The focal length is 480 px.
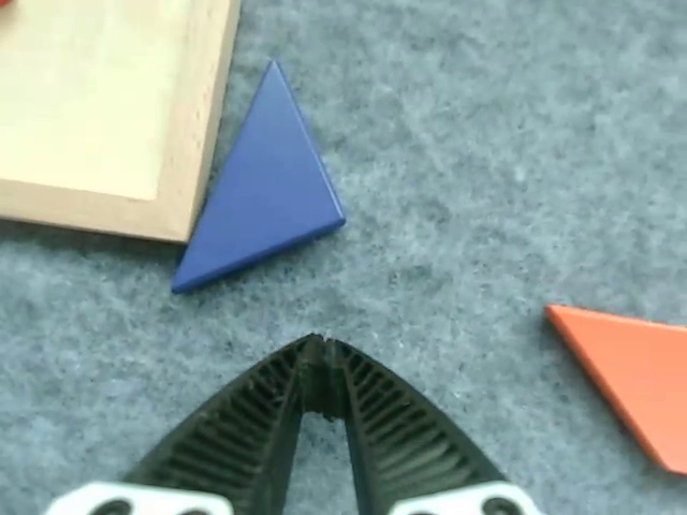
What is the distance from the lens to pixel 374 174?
13.3 cm

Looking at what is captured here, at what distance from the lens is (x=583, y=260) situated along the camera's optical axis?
13.2 cm

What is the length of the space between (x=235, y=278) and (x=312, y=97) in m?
0.055

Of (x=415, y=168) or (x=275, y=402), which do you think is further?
(x=415, y=168)

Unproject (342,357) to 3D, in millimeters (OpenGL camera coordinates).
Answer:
(-3, -23, -113)

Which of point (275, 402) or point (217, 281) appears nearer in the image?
point (275, 402)

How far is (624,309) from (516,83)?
0.226 ft

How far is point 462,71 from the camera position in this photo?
0.137 metres

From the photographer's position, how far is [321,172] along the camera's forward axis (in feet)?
0.407

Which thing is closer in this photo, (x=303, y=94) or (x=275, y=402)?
(x=275, y=402)

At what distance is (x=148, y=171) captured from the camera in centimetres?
13.0

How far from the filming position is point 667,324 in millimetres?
131

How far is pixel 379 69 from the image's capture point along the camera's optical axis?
0.447ft

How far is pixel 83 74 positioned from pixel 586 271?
147mm

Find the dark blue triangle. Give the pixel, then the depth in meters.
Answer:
[263, 182], 0.124 meters

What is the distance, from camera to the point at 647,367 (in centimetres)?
12.1

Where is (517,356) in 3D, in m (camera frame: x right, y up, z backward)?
(0.043, -0.026, -0.129)

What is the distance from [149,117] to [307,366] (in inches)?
3.16
